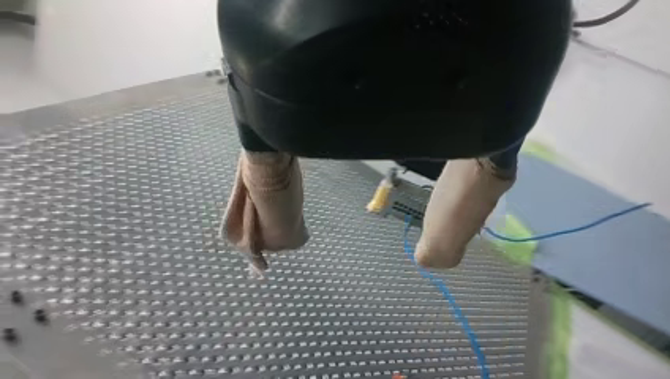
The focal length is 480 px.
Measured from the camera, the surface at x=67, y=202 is 0.567 metres away.
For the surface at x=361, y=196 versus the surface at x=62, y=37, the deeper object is the surface at x=62, y=37.
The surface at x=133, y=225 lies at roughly 0.585 metres from the camera.
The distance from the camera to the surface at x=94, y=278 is 0.501 metres.
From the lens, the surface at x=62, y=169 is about 0.606 metres away.
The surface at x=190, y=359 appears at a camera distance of 0.476 metres.
